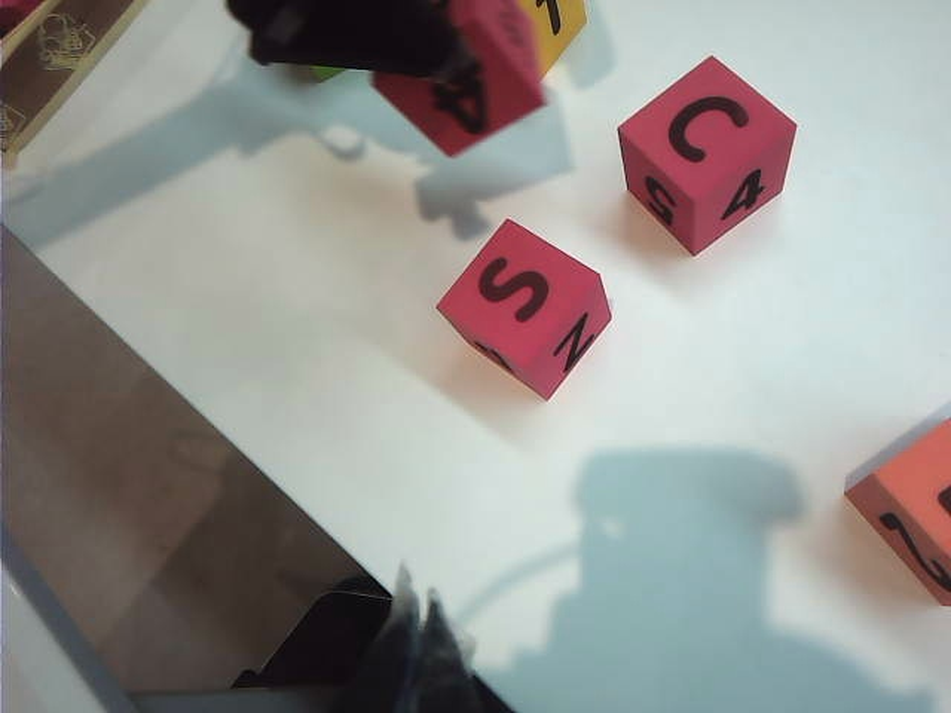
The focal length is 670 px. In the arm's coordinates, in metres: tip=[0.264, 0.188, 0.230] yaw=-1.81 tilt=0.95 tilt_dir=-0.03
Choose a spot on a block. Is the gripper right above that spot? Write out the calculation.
Block: at (705, 152)
Spot straight below the gripper: (599, 624)
Offset right in the picture ~ 0.057 m
Offset up in the picture ~ 0.181 m
Picture right, in the arm's axes = (cos(yaw), sin(yaw)) = (cos(-1.81), sin(-1.81)) = (-0.237, -0.972)
Picture up, in the arm's axes = (-sin(yaw), cos(yaw)) = (0.972, -0.237)
Move = offset right * picture right + offset up * picture up = 0.057 * (-0.237, -0.972) + 0.181 * (0.972, -0.237) = (0.162, -0.098) m
Goal = tip + move = (0.264, 0.188) + (0.162, -0.098) = (0.426, 0.090) m
Distance to move = sqrt(0.162**2 + (-0.098)**2) = 0.189 m
Lined up (within 0.02 m)? 0.189 >= 0.02, so no
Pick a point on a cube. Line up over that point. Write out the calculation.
Cube: at (902, 498)
Spot straight below the gripper: (599, 624)
Offset right in the picture ~ 0.105 m
Offset up in the picture ~ 0.040 m
Picture right, in the arm's axes = (cos(yaw), sin(yaw)) = (cos(-1.81), sin(-1.81)) = (-0.237, -0.972)
Picture up, in the arm's axes = (-sin(yaw), cos(yaw)) = (0.972, -0.237)
Move = offset right * picture right + offset up * picture up = 0.105 * (-0.237, -0.972) + 0.040 * (0.972, -0.237) = (0.014, -0.112) m
Goal = tip + move = (0.264, 0.188) + (0.014, -0.112) = (0.278, 0.076) m
Distance to move = sqrt(0.014**2 + (-0.112)**2) = 0.113 m
Already lined up (within 0.02 m)? 0.113 >= 0.02, so no
